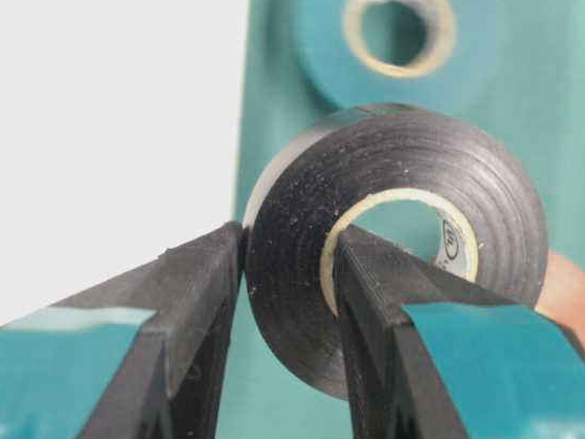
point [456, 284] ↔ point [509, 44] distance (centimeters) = 18.6
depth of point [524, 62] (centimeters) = 26.4
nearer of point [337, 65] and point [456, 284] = point [456, 284]
